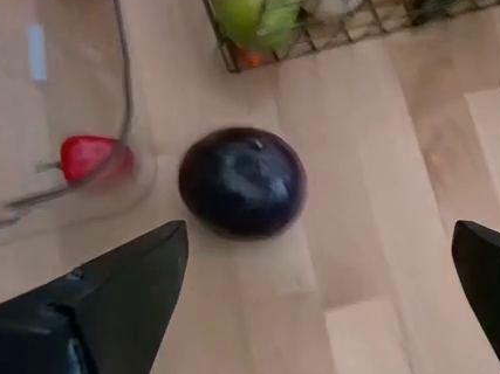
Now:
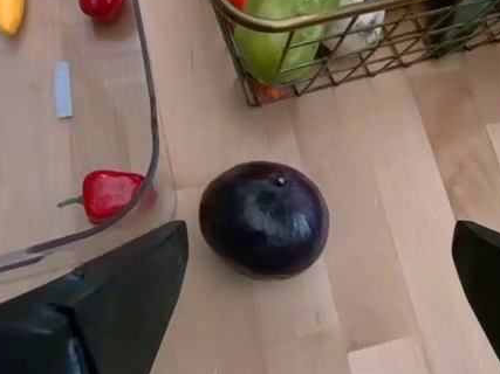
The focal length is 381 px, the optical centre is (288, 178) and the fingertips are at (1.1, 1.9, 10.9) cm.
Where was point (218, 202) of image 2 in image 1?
[196, 167]
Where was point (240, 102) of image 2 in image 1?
[220, 67]
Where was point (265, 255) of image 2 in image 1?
[243, 217]
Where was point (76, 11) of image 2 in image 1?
out of view
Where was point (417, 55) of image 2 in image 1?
[399, 22]
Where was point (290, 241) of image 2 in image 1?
[268, 203]
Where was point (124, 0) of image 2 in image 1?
out of view
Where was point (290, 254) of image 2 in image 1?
[268, 216]
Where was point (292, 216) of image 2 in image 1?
[269, 179]
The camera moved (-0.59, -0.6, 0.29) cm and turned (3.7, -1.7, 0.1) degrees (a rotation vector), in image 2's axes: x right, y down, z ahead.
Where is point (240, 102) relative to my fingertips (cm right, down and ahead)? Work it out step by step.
Match in image 1: (220, 67)
Lens distortion: small
Corrected for the turn = (220, 67) rotated by (-3.7, 1.7, -0.1) degrees = (232, 94)
Parallax in x = 232 − 240 = -8 px, too small to triangulate
Depth ≈ 26.0 cm
Right of the camera = (x − centre x) × depth / focal length = (240 − 288) × 26.0 / 381 = -3.3 cm
Down from the camera = (y − centre y) × depth / focal length = (102 − 178) × 26.0 / 381 = -5.2 cm
Offset = (right, down, depth) − fingertips = (-3.3, -5.2, 26.0) − (1.1, 1.9, 10.9) = (-4.4, -7.1, 15.1) cm
If I closed now, would that point be between the fingertips? no
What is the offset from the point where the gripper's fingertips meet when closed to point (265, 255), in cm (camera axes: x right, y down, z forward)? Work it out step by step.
Match in image 1: (243, 217)
Lens distortion: small
Corrected for the turn = (243, 217) rotated by (-3.7, 1.7, -0.1) degrees = (254, 242)
Parallax in y = 242 − 255 = -13 px
Pixels from centre = 242 − 178 = 64 px
Depth = (focal length × move down − pixels from centre × move ahead) / parallax = (381 × (-0.6) − 64 × 0.29) / (-13) = (-228.6 − 18.56) / (-13) = -247.16 / (-13) = 19.0 cm
Right of the camera = (x − centre x) × depth / focal length = (265 − 288) × 19.0 / 381 = -1.1 cm
Down from the camera = (y − centre y) × depth / focal length = (255 − 178) × 19.0 / 381 = 3.8 cm
Offset = (right, down, depth) − fingertips = (-1.1, 3.8, 19.0) − (1.1, 1.9, 10.9) = (-2.2, 1.9, 8.1) cm
If I closed now, would that point be between the fingertips? no
